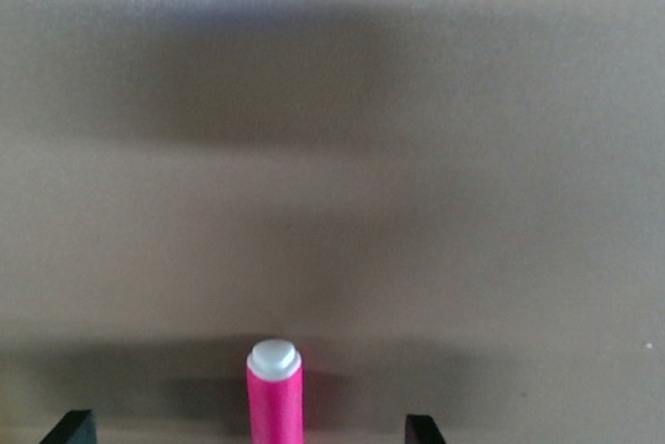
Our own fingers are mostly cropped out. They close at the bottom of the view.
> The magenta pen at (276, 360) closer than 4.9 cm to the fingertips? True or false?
true
